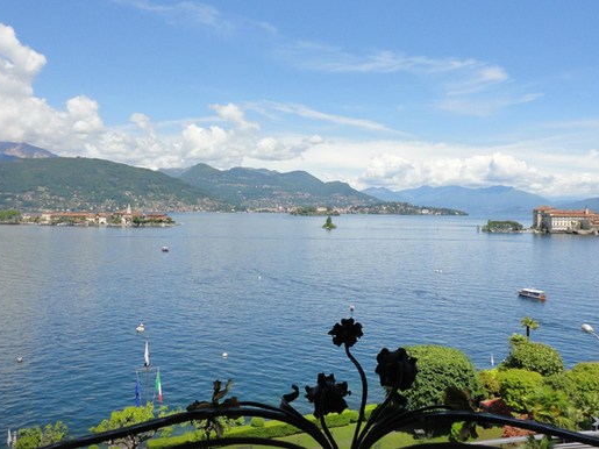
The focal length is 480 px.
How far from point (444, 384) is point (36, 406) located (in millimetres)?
20572

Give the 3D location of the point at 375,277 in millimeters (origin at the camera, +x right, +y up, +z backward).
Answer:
(10398, -7312, -65796)

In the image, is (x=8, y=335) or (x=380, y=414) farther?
(x=8, y=335)

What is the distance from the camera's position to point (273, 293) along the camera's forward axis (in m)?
55.1

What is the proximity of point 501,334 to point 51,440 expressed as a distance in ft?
107

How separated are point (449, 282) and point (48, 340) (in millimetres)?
46528

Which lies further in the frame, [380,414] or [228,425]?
[228,425]

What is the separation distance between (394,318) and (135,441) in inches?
1144

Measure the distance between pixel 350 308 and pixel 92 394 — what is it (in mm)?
25434

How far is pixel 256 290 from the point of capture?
56916mm

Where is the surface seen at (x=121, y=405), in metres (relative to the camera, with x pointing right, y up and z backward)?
(-9.21, -9.41, -25.47)

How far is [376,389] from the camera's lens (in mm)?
29099

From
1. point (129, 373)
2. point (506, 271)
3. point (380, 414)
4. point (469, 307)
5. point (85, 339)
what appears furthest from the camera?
point (506, 271)

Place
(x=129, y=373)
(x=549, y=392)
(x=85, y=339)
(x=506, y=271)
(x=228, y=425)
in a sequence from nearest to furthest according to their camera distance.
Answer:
(x=549, y=392)
(x=228, y=425)
(x=129, y=373)
(x=85, y=339)
(x=506, y=271)

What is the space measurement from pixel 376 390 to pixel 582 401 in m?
11.6

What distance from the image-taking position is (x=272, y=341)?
1436 inches

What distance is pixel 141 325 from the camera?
130 feet

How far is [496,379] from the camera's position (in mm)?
24349

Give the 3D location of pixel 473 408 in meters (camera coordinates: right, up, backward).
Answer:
(0.87, -0.92, -2.36)

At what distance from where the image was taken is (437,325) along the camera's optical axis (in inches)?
1611

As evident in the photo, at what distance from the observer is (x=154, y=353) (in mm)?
33383

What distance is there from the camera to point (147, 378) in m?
27.4

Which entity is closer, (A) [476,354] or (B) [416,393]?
(B) [416,393]
